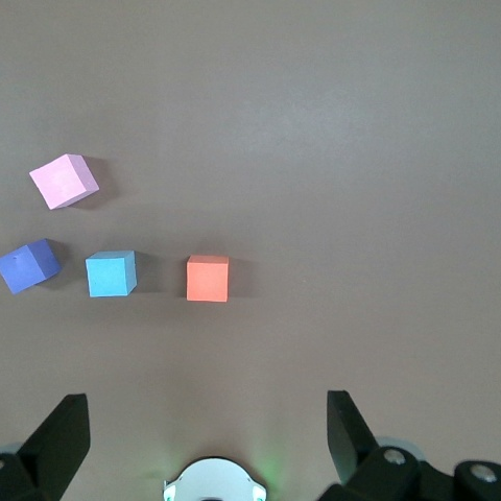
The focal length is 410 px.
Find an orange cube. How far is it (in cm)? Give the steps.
Pixel: (206, 270)
Endpoints: (187, 278), (228, 278)
Apparent span = 228 - 187 = 41 px
Physical span ≈ 6.2 cm
Depth = focal length · physical span / apparent span = 410 · 6.2 / 41 = 62.0 cm
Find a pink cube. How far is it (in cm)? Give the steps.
Pixel: (64, 182)
Endpoints: (41, 193), (88, 168)
Apparent span = √((88 - 41)² + (193 - 168)²) = 53 px
Physical span ≈ 7.8 cm
Depth = focal length · physical span / apparent span = 410 · 7.8 / 53 = 60.3 cm
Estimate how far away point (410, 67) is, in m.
0.611
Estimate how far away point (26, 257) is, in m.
0.606
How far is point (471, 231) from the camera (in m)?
0.658
